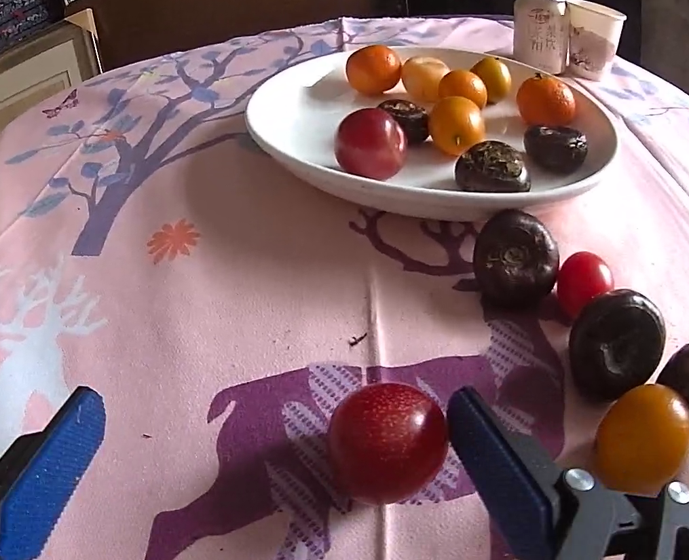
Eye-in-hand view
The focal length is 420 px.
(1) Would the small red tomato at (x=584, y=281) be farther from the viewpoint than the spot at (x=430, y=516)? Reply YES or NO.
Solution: YES.
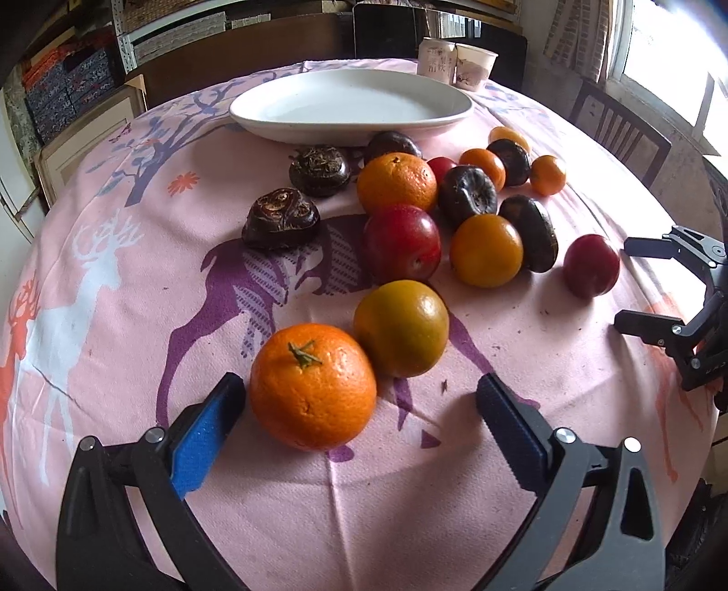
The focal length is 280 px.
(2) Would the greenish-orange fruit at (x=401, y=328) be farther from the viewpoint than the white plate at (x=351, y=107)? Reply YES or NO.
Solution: NO.
